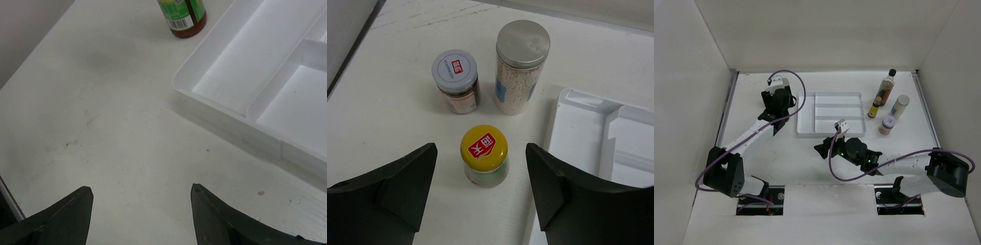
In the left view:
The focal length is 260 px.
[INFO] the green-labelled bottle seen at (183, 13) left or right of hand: right
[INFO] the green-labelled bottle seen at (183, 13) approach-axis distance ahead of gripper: 10 in
